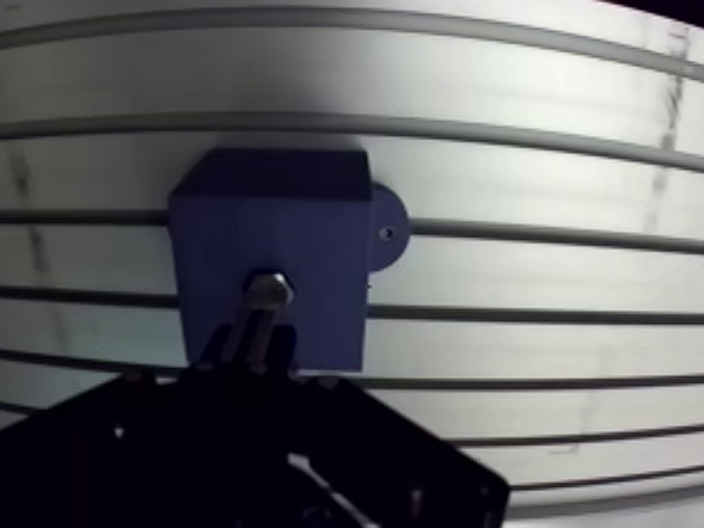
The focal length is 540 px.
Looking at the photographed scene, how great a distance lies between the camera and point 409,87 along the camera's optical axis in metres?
0.24

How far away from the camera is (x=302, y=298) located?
0.20m

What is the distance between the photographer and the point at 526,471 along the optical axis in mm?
351

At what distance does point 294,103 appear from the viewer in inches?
9.42

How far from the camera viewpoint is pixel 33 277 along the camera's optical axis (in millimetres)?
279

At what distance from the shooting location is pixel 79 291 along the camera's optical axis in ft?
0.95

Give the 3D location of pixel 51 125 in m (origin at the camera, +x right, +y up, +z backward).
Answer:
(-0.159, 0.074, -0.246)

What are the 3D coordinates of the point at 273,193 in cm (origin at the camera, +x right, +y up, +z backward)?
(-2.8, 2.6, -19.2)

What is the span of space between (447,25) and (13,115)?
0.738 feet

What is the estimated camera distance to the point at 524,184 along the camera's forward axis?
25.7cm

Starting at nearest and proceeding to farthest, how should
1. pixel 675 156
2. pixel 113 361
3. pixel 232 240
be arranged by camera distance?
pixel 232 240 < pixel 675 156 < pixel 113 361

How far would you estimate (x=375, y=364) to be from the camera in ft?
1.00

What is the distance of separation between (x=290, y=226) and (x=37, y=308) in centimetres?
20.1

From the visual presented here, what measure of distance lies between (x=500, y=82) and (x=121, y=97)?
0.593 ft

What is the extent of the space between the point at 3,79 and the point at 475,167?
249mm

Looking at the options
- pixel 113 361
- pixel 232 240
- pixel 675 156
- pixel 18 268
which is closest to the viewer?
pixel 232 240

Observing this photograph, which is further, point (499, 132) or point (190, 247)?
point (499, 132)

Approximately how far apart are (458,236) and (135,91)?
17.6 centimetres

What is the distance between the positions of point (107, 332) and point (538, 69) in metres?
0.28

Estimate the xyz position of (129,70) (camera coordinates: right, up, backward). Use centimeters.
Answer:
(-10.6, 9.3, -23.0)

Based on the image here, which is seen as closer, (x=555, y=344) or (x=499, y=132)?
(x=499, y=132)

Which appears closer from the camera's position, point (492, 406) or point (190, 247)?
point (190, 247)

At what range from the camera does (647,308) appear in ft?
0.95
